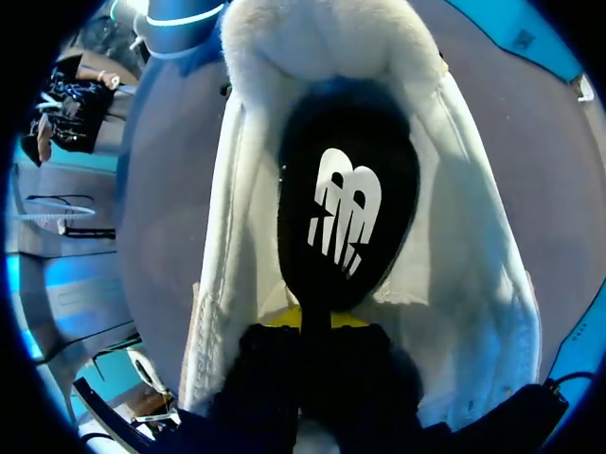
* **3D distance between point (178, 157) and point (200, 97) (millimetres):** 75
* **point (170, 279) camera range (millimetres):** 169
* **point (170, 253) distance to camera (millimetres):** 167
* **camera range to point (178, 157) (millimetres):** 164
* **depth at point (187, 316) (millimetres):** 165
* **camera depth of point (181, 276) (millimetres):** 164
